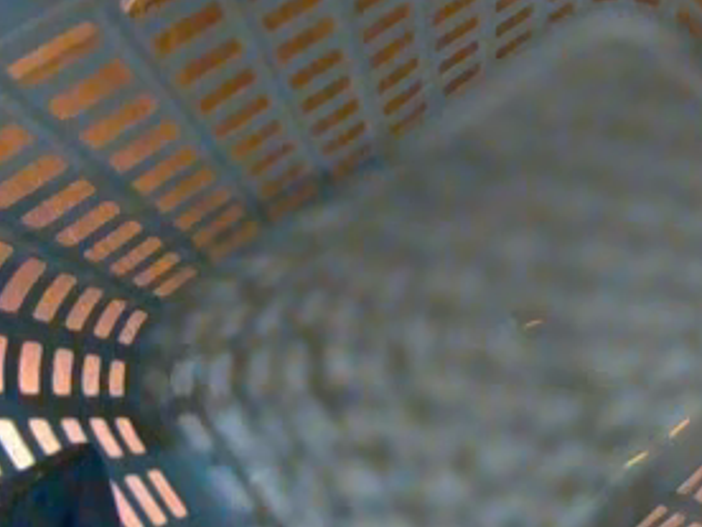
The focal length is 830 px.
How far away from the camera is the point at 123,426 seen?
42.3cm

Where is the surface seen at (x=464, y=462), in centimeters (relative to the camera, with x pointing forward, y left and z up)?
(42.4, -5.8, -10.0)

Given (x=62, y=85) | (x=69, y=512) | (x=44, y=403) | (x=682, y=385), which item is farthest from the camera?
(x=682, y=385)

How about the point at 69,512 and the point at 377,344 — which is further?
the point at 377,344

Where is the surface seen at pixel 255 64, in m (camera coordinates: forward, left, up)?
(0.326, 0.035, 0.076)

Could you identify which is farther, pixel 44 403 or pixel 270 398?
pixel 270 398

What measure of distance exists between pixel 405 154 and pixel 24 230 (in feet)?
0.658

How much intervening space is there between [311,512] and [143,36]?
25.1 centimetres

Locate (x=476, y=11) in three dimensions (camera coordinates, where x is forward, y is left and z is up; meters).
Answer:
(0.388, -0.060, 0.121)

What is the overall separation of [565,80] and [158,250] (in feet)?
0.774

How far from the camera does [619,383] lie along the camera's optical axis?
0.422 m

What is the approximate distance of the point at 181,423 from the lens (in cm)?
44.6

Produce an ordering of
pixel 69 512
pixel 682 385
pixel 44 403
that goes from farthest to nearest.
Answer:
pixel 682 385 → pixel 44 403 → pixel 69 512

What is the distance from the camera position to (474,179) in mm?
453

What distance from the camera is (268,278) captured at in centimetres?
45.5

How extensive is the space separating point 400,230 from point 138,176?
0.154m

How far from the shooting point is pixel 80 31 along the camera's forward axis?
269 millimetres

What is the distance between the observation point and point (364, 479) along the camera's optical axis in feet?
1.408

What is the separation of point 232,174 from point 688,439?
0.262 meters

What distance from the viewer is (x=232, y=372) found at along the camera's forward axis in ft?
1.471

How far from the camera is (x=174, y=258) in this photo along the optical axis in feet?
1.380

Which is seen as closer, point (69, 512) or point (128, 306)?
point (69, 512)

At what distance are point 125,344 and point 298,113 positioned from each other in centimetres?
14.8
